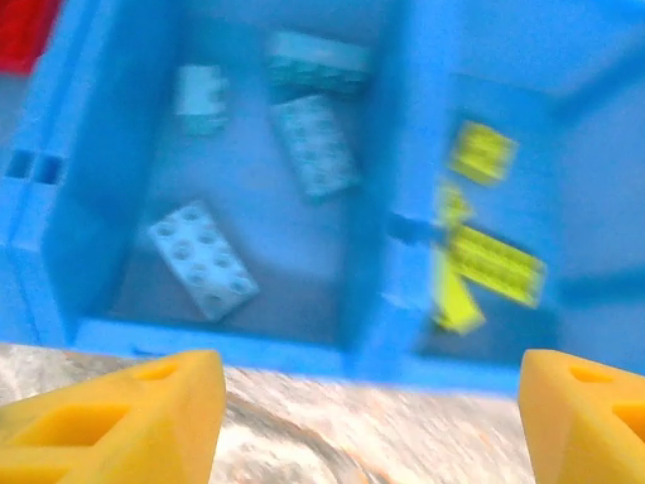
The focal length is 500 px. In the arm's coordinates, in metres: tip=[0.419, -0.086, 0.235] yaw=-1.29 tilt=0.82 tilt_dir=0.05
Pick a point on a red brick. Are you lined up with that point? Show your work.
Red brick: pixel (10, 12)
Where the gripper would land if lowered straight down: (291, 372)
Gap right in the image ≈ -0.174 m
Gap up in the image ≈ 0.198 m
Image right, in the arm's axes = (cos(yaw), sin(yaw)) = (cos(-1.29), sin(-1.29)) = (0.277, -0.961)
Image up, in the arm's axes = (-sin(yaw), cos(yaw)) = (0.961, 0.277)
Move = gap right * image right + gap up * image up = -0.174 * (0.277, -0.961) + 0.198 * (0.961, 0.277) = (0.142, 0.222) m
Goal = tip + move = (0.419, -0.086) + (0.142, 0.222) = (0.561, 0.136) m
Length of the move = sqrt(0.142^2 + 0.222^2) = 0.264 m
Lined up (within 0.02 m)? 0.264 >= 0.02, so no
